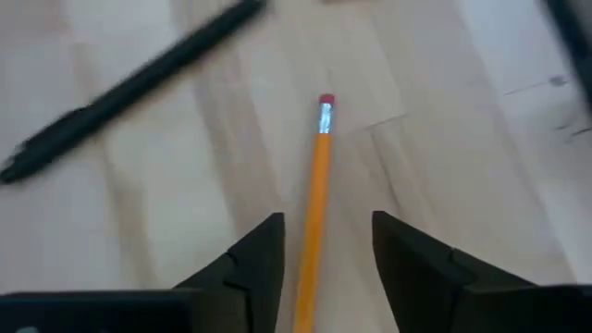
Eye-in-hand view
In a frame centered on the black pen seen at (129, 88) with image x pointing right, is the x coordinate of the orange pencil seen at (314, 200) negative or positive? Positive
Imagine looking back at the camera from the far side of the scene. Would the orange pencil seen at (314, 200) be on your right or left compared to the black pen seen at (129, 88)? Left
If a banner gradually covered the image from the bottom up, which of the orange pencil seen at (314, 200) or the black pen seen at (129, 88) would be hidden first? The orange pencil
